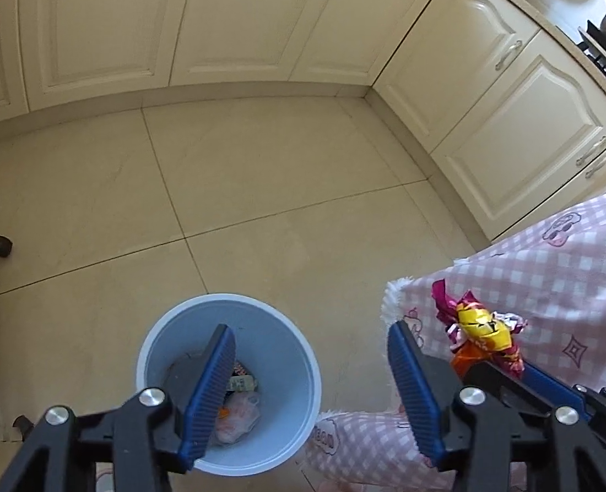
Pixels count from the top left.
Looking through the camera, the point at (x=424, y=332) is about 396 mm away.
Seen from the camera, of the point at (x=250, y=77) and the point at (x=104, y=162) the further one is the point at (x=250, y=77).
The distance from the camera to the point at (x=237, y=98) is 1074 mm.
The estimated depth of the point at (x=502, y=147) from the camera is 958 mm.
